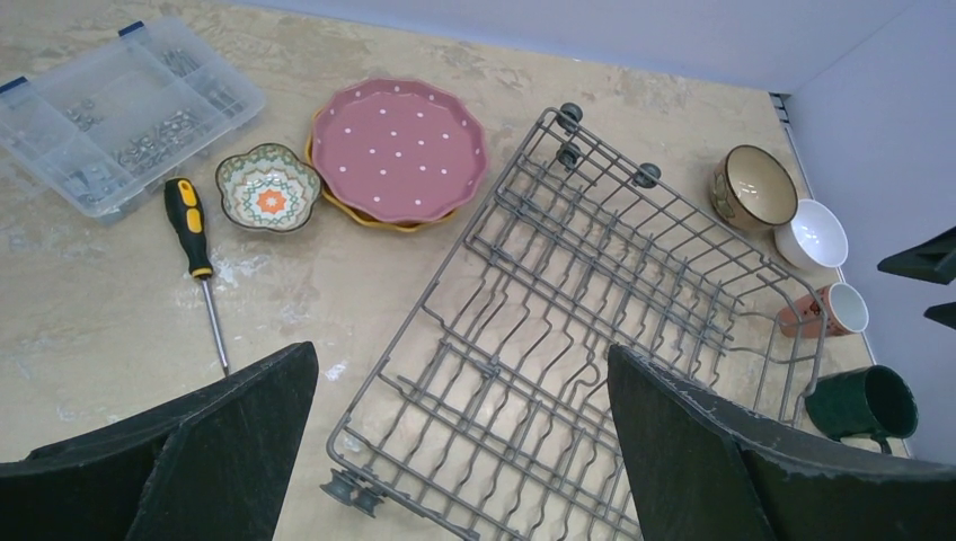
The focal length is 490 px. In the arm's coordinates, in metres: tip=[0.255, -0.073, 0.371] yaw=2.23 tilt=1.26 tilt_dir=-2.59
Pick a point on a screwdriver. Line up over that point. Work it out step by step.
Screwdriver: pixel (184, 205)
Spot straight below the gripper: (356, 438)
Offset right in the image ~ -0.184 m
Offset up in the image ~ 0.203 m
Image right, in the arm's axes = (cos(yaw), sin(yaw)) = (cos(2.23), sin(2.23)) = (-0.612, 0.790)
Image up, in the arm's axes = (-sin(yaw), cos(yaw)) = (-0.790, -0.612)
Move = offset right * image right + offset up * image up = -0.184 * (-0.612, 0.790) + 0.203 * (-0.790, -0.612) = (-0.048, -0.270) m
Target = tip + move = (0.255, -0.073) + (-0.048, -0.270) = (0.207, -0.343) m
Length of the move = sqrt((-0.048)**2 + (-0.270)**2) = 0.274 m
Lined up before the move (within 0.02 m)? 0.274 >= 0.02, so no
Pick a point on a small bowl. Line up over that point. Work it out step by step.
Small bowl: pixel (270, 185)
Spot straight below the gripper: (356, 438)
Offset right in the image ~ -0.115 m
Offset up in the image ~ 0.248 m
Image right, in the arm's axes = (cos(yaw), sin(yaw)) = (cos(2.23), sin(2.23)) = (-0.612, 0.790)
Image up, in the arm's axes = (-sin(yaw), cos(yaw)) = (-0.790, -0.612)
Move = offset right * image right + offset up * image up = -0.115 * (-0.612, 0.790) + 0.248 * (-0.790, -0.612) = (-0.126, -0.243) m
Target = tip + move = (0.255, -0.073) + (-0.126, -0.243) = (0.129, -0.316) m
Length of the move = sqrt((-0.126)**2 + (-0.243)**2) = 0.274 m
Lined up before the move (within 0.02 m)? 0.274 >= 0.02, so no
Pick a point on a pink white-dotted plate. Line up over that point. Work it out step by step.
Pink white-dotted plate: pixel (399, 157)
Spot straight below the gripper: (356, 438)
Offset right in the image ~ 0.015 m
Offset up in the image ~ 0.303 m
Image right, in the arm's axes = (cos(yaw), sin(yaw)) = (cos(2.23), sin(2.23)) = (-0.612, 0.790)
Image up, in the arm's axes = (-sin(yaw), cos(yaw)) = (-0.790, -0.612)
Move = offset right * image right + offset up * image up = 0.015 * (-0.612, 0.790) + 0.303 * (-0.790, -0.612) = (-0.249, -0.174) m
Target = tip + move = (0.255, -0.073) + (-0.249, -0.174) = (0.006, -0.247) m
Length of the move = sqrt((-0.249)**2 + (-0.174)**2) = 0.304 m
Lined up before the move (within 0.02 m)? 0.304 >= 0.02, so no
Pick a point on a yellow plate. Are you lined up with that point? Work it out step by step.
Yellow plate: pixel (406, 228)
Spot straight below the gripper: (356, 438)
Offset right in the image ~ 0.030 m
Offset up in the image ~ 0.221 m
Image right, in the arm's axes = (cos(yaw), sin(yaw)) = (cos(2.23), sin(2.23)) = (-0.612, 0.790)
Image up, in the arm's axes = (-sin(yaw), cos(yaw)) = (-0.790, -0.612)
Move = offset right * image right + offset up * image up = 0.030 * (-0.612, 0.790) + 0.221 * (-0.790, -0.612) = (-0.193, -0.112) m
Target = tip + move = (0.255, -0.073) + (-0.193, -0.112) = (0.062, -0.185) m
Length of the move = sqrt((-0.193)**2 + (-0.112)**2) = 0.223 m
Lined up (within 0.02 m)? 0.223 >= 0.02, so no
